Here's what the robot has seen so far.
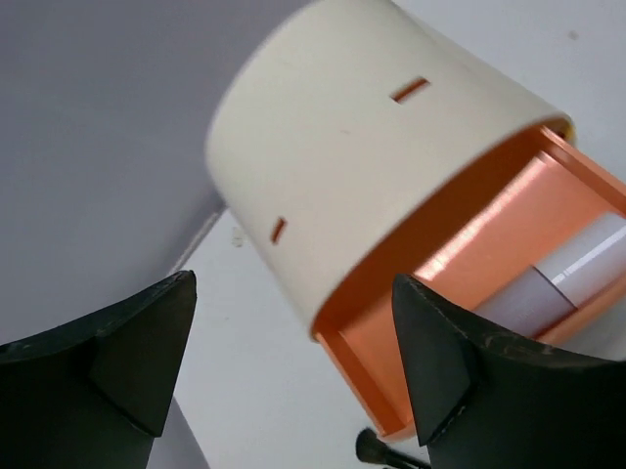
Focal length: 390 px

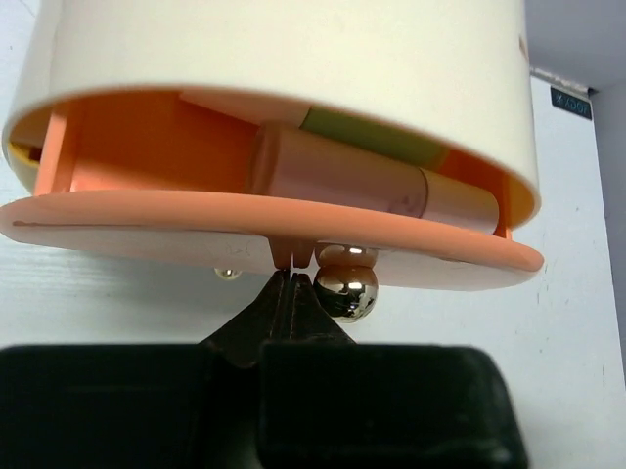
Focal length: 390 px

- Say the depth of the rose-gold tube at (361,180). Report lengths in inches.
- Around 5.3 in
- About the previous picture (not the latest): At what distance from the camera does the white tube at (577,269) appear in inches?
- Around 7.5 in
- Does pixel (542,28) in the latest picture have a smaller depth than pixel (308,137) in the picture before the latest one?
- No
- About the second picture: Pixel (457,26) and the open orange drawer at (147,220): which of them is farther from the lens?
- Pixel (457,26)
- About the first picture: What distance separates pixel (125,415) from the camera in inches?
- Around 3.7 in
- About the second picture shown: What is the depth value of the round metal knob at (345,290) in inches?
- Around 5.0 in
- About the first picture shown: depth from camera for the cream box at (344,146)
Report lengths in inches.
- Around 8.5 in
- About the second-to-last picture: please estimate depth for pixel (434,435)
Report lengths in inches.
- Around 4.0 in
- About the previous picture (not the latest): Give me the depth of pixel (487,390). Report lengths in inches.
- Around 2.8 in
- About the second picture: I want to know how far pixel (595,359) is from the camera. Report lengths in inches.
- Around 21.4 in
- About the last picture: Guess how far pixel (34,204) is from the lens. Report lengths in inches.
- Around 3.9 in
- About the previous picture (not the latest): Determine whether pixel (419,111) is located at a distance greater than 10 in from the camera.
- No
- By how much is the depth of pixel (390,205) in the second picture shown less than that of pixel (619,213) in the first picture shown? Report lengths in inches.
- 2.3 in
